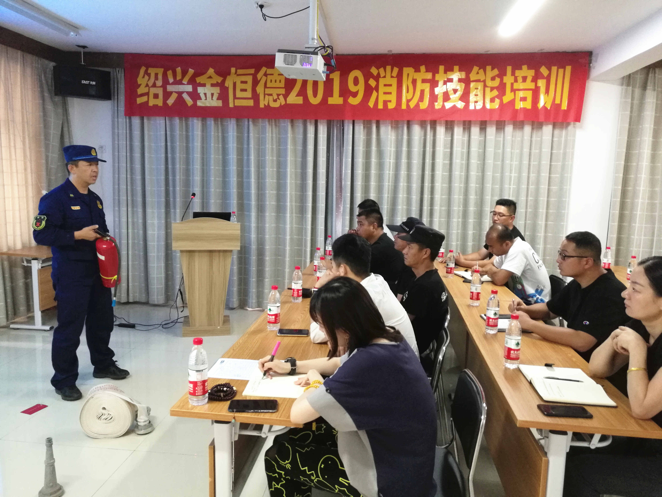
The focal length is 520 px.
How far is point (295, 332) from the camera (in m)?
2.657
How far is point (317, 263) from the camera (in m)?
4.223
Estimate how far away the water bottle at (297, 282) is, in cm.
331.0
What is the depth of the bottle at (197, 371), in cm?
177.7
